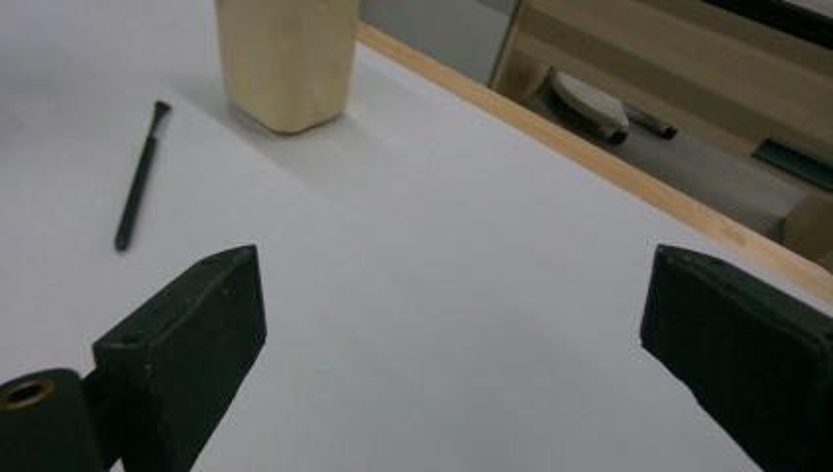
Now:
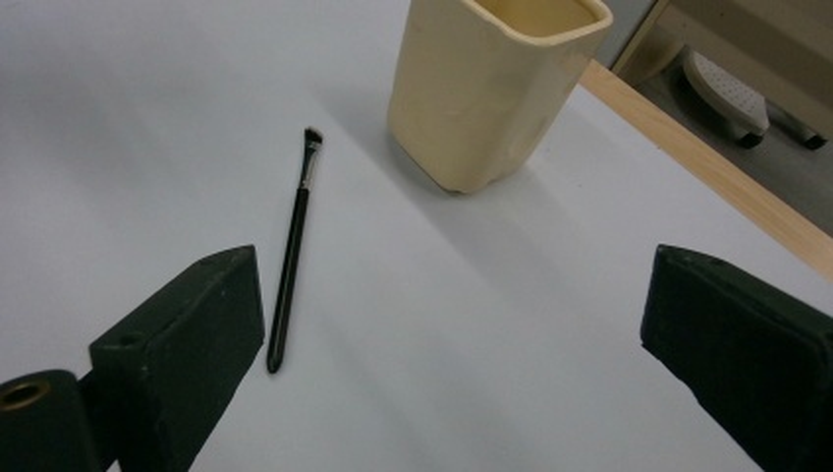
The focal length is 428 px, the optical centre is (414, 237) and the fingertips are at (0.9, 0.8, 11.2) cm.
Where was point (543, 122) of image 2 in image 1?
[336, 67]
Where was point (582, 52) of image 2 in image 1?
[337, 9]
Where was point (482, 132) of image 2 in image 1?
[281, 71]
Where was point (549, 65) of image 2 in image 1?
[311, 12]
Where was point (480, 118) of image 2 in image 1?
[276, 59]
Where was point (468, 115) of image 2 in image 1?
[268, 59]
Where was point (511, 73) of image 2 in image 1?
[283, 16]
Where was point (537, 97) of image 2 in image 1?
[315, 39]
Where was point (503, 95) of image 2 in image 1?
[285, 35]
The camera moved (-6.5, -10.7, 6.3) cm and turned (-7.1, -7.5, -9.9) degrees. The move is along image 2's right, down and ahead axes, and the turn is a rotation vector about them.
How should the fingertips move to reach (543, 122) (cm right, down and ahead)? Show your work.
In image 1: (336, 67)
Lens distortion: small
With the camera's turn undone = (336, 67) rotated by (7.1, 7.5, 9.9) degrees = (426, -2)
Shift in y = -2 - 122 = -124 px
Pixels from centre = -2 - 237 = -239 px
Depth = (focal length * move down - pixels from centre * move ahead) / shift = (428 * (-10.7) - (-239) * 6.3) / (-124) = (-4579.6 - (-1505.7)) / (-124) = -3073.9 / (-124) = 24.8 cm
Right of the camera = (x - centre x) * depth / focal length = (543 - 414) * 24.8 / 428 = 7.5 cm
Down from the camera = (y - centre y) * depth / focal length = (122 - 237) * 24.8 / 428 = -6.7 cm
Offset = (right, down, depth) - fingertips = (7.5, -6.7, 24.8) - (0.9, 0.8, 11.2) = (6.6, -7.5, 13.6) cm
Would the fingertips close on that exact spot? no
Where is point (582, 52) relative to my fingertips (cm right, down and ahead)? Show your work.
In image 1: (337, 9)
Lens distortion: small
With the camera's turn undone = (337, 9) rotated by (7.1, 7.5, 9.9) degrees = (438, -67)
Shift in x = 438 - 582 = -144 px
Pixels from centre = 438 - 414 = 24 px
Depth = (focal length * move right - pixels from centre * move ahead) / shift = (428 * (-6.5) - 24 * 6.3) / (-144) = (-2782 - 151.2) / (-144) = -2933.2 / (-144) = 20.4 cm
Right of the camera = (x - centre x) * depth / focal length = (582 - 414) * 20.4 / 428 = 8.0 cm
Down from the camera = (y - centre y) * depth / focal length = (52 - 237) * 20.4 / 428 = -8.8 cm
Offset = (right, down, depth) - fingertips = (8.0, -8.8, 20.4) - (0.9, 0.8, 11.2) = (7.1, -9.6, 9.2) cm
Would the fingertips close on that exact spot? no
